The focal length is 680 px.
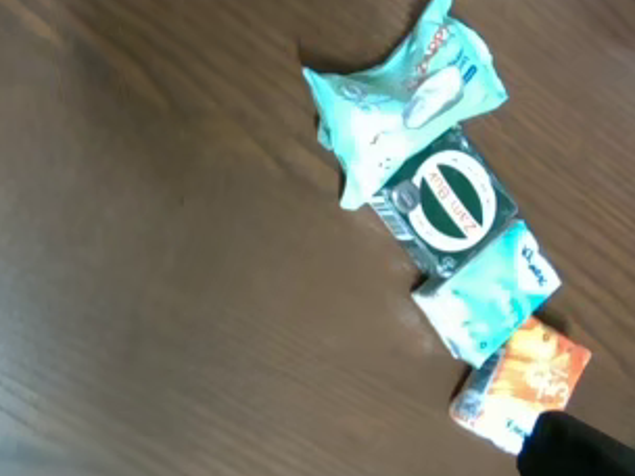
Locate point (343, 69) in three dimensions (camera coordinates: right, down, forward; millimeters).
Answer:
(13, -96, 392)

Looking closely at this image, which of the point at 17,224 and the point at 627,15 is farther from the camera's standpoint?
the point at 627,15

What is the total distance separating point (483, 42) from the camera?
0.43 metres

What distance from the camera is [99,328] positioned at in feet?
1.12

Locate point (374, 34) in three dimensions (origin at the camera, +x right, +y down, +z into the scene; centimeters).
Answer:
(3.1, -11.8, 40.0)

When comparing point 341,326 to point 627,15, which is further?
point 627,15

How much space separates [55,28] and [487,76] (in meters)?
0.24

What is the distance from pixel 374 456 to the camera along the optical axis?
41.0 cm

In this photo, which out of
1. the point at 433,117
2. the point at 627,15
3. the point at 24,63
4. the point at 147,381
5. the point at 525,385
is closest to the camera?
the point at 24,63

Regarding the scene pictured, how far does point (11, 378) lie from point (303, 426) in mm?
163

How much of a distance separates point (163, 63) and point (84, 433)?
0.652 feet

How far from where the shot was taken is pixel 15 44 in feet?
1.04

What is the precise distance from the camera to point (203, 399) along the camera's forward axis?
366 mm

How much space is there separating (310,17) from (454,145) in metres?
0.11

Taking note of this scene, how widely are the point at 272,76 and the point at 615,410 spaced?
0.31 m

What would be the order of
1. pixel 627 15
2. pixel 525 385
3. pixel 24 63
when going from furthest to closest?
pixel 627 15, pixel 525 385, pixel 24 63

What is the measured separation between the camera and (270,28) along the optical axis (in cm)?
37.4

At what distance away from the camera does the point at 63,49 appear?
328 millimetres

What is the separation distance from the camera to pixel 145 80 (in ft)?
1.13

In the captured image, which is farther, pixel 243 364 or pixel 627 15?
pixel 627 15

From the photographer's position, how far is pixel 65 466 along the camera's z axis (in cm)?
33.6

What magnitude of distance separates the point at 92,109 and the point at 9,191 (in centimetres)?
6.0

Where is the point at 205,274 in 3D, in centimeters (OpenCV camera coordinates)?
(-6.1, 2.0, 36.3)
